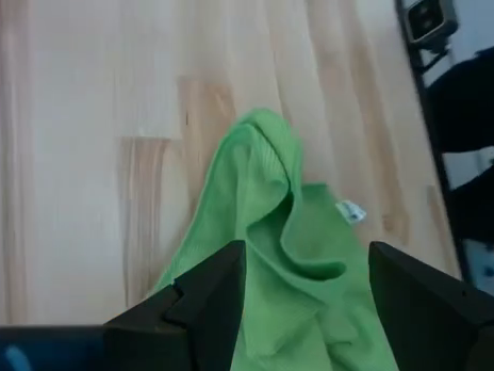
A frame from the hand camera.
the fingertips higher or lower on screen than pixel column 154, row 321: higher
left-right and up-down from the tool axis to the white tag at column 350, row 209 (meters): right: 0.051, then down: 0.055
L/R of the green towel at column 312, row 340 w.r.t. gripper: right
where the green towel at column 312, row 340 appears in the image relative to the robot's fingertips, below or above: below
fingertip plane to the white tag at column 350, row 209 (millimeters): 171
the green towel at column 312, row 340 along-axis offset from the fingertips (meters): 0.071
